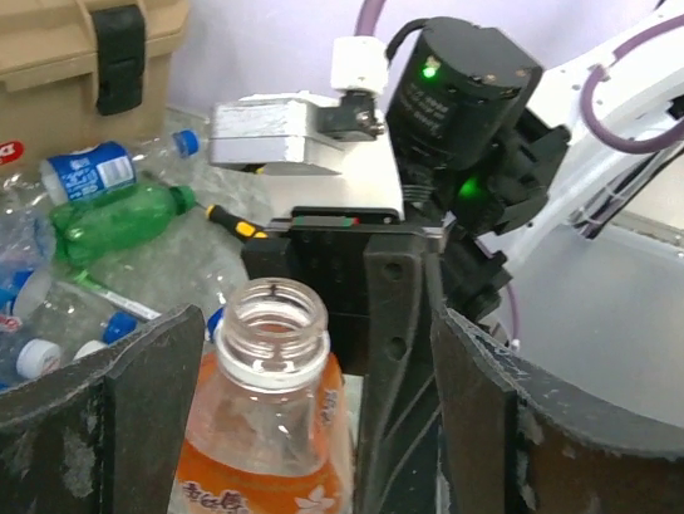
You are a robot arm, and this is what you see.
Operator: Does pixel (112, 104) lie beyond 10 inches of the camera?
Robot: yes
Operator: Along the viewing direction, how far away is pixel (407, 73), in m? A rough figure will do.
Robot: The depth is 0.26 metres.
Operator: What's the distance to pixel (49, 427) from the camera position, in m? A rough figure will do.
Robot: 0.07 metres from the camera.
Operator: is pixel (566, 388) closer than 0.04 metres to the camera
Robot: no
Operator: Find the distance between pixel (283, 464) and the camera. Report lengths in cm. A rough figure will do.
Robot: Looks like 15 centimetres.
